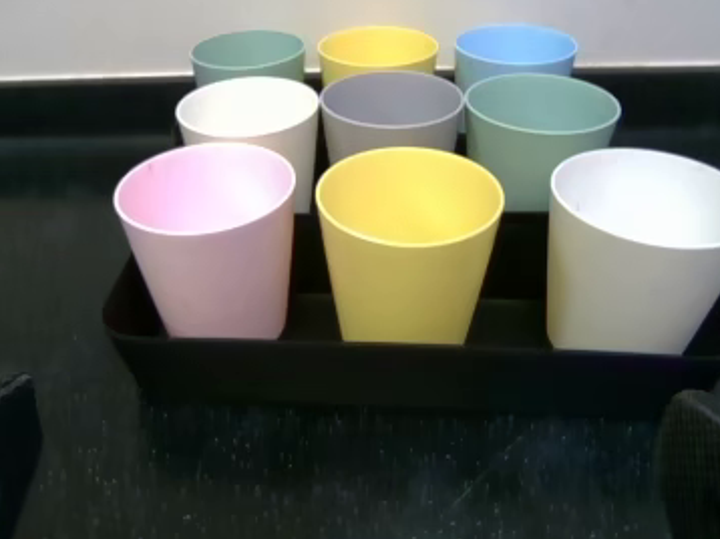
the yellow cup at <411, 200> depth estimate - 30.2 centimetres.
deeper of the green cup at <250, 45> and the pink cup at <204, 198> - The green cup.
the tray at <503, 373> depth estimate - 26.1 centimetres.
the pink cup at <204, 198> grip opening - 6.6 centimetres.
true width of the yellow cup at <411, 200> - 6.4 centimetres.
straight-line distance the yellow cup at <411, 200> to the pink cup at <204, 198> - 9.5 centimetres.
